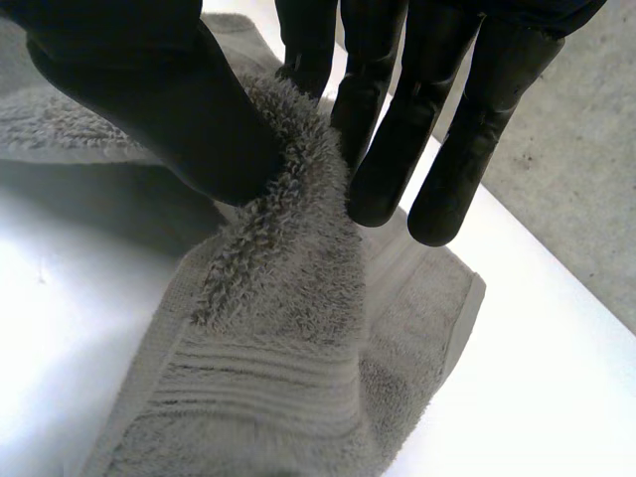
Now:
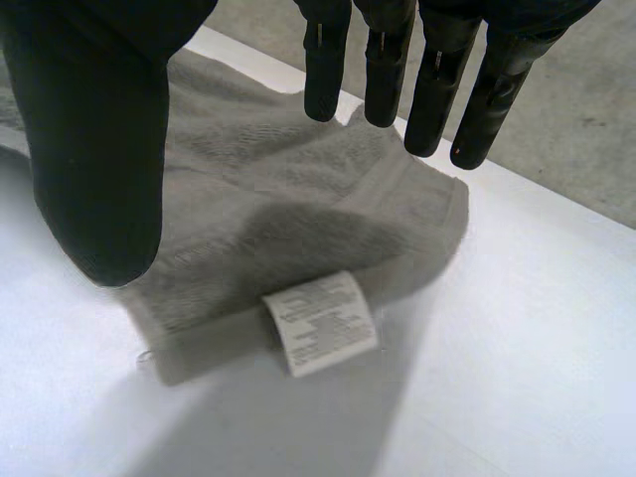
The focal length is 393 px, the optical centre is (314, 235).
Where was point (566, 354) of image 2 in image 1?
out of view
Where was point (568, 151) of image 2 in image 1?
[628, 266]
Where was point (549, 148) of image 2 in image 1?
[608, 256]
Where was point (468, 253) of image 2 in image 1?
[473, 353]
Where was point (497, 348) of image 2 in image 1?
[457, 462]
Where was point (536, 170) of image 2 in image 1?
[587, 272]
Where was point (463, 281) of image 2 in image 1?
[455, 383]
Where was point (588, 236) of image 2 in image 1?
[611, 362]
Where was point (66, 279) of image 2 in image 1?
[115, 291]
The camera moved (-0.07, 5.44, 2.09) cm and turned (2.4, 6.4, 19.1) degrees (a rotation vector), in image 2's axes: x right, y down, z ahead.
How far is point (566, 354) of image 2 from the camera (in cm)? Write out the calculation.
In image 1: out of view, so can't triangulate
Estimated depth ≈ 25.3 cm
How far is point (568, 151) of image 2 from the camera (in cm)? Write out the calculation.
In image 1: (628, 266)
Lens distortion: small
With the camera's turn undone = (628, 266) rotated by (-2.4, -6.4, -19.1) degrees = (558, 190)
Parallax in y = 190 − 151 = 39 px
Pixels from centre = 190 − 235 = -45 px
Depth = (focal length × move down − pixels from centre × move ahead) / parallax = (393 × 5.44 − (-45) × 2.09) / 39 = (2137.92 − (-94.05)) / 39 = 2231.97 / 39 = 57.2 cm
